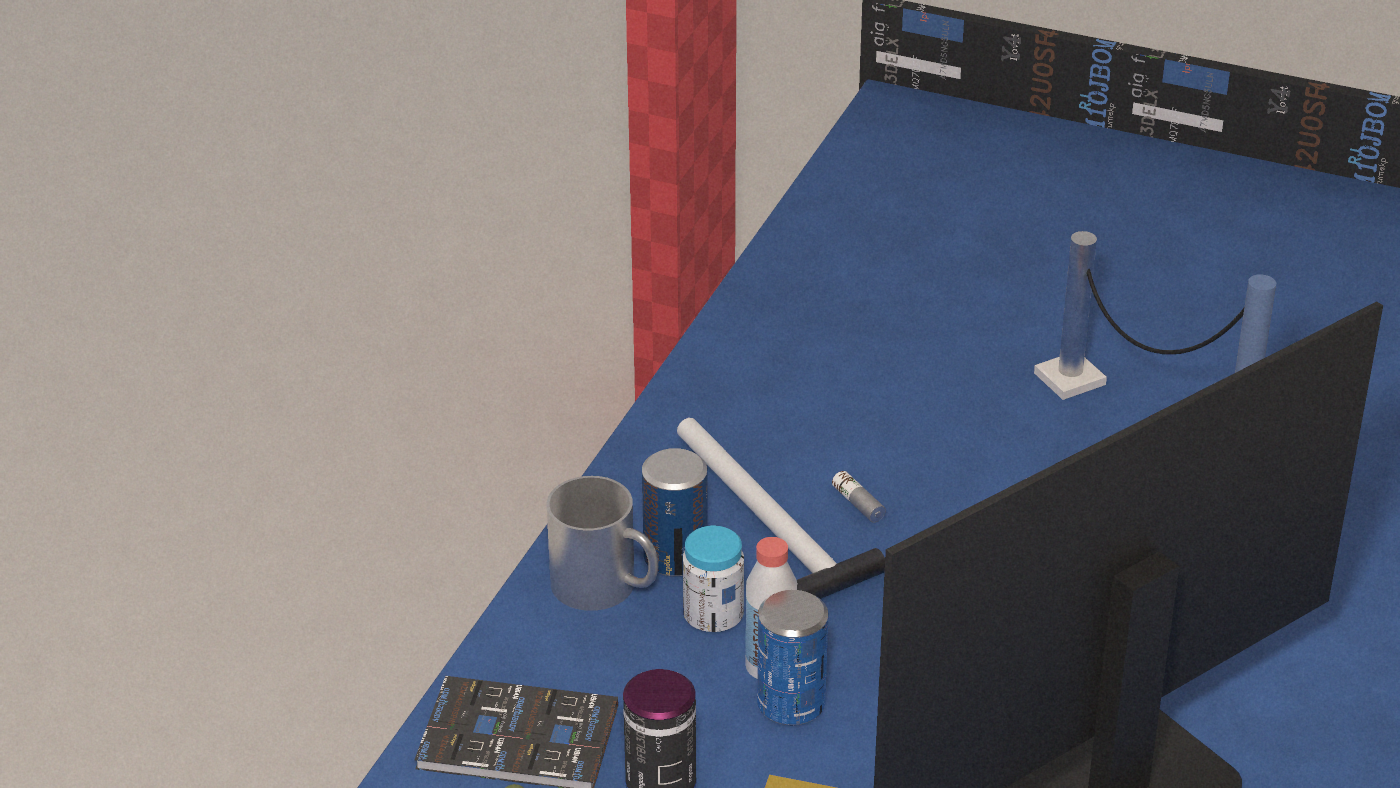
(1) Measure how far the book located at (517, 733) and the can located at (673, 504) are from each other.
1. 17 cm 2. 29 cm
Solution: 2
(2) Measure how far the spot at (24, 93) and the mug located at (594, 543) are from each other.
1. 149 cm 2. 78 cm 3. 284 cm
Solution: 3
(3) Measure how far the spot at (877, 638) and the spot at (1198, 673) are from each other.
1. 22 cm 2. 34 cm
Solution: 2
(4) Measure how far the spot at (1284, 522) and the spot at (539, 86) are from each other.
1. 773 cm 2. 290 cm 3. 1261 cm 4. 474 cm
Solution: 2
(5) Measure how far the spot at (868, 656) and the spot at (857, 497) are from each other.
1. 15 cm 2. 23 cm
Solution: 2
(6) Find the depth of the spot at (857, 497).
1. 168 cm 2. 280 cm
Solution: 2
